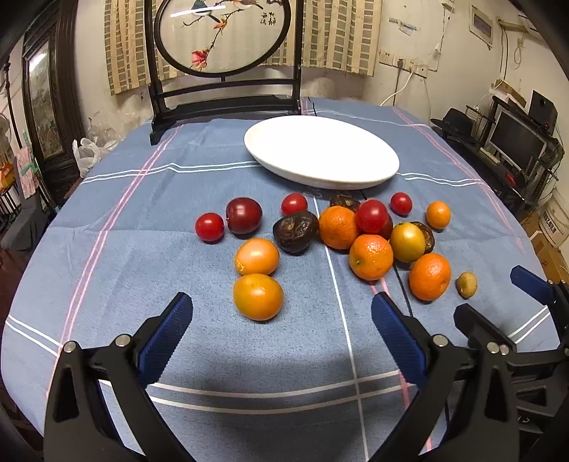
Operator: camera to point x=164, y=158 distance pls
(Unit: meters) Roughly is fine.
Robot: Around 0.35 m
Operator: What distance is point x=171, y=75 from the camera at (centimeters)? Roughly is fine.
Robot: Around 77 cm
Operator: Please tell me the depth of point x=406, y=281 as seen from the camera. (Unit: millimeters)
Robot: Around 195 mm
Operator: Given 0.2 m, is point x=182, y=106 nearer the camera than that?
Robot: No
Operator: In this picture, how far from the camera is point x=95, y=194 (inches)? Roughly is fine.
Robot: Around 11 in
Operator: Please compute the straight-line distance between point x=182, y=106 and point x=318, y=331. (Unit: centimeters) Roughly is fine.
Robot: Around 55 cm
